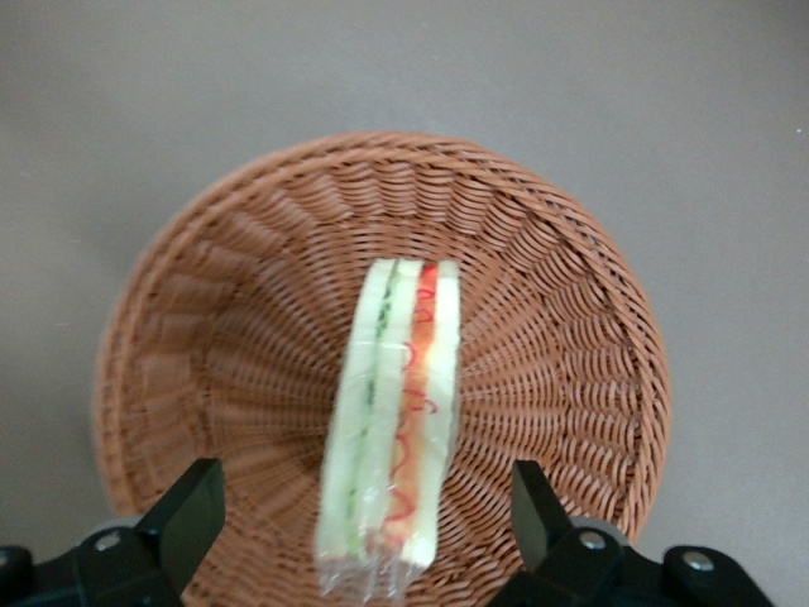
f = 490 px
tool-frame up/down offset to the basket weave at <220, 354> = Up: 6mm.
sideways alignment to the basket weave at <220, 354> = Left: 96mm.
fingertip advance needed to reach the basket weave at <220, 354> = 123mm.
